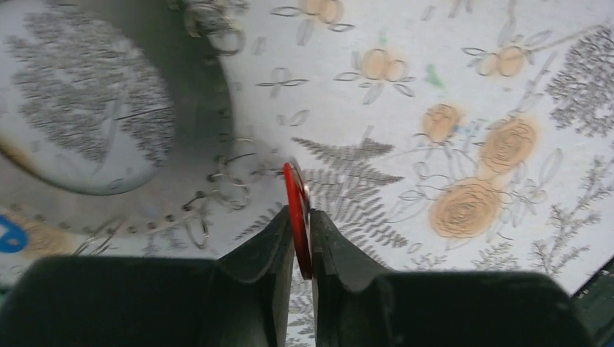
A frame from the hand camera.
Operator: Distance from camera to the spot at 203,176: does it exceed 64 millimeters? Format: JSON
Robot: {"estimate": true}
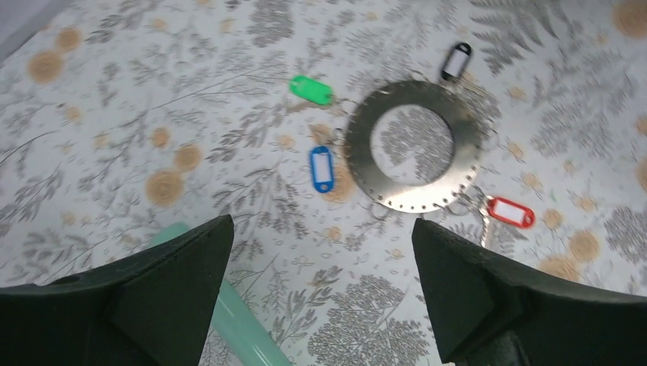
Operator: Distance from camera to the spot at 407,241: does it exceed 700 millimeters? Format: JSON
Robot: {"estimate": false}
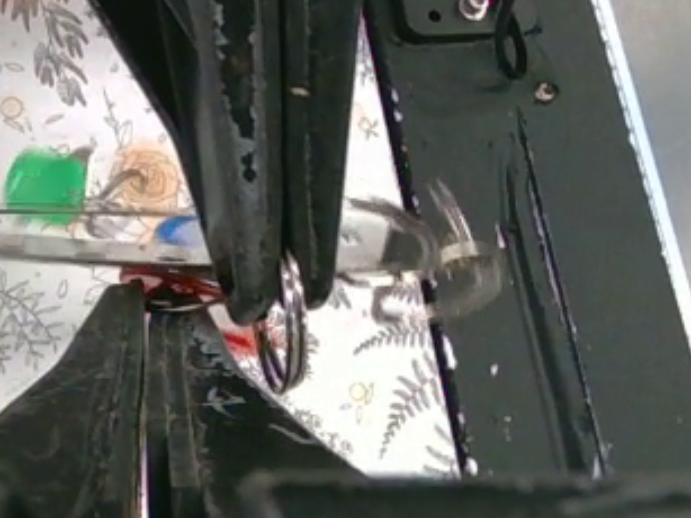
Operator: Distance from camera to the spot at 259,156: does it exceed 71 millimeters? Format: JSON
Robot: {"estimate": true}
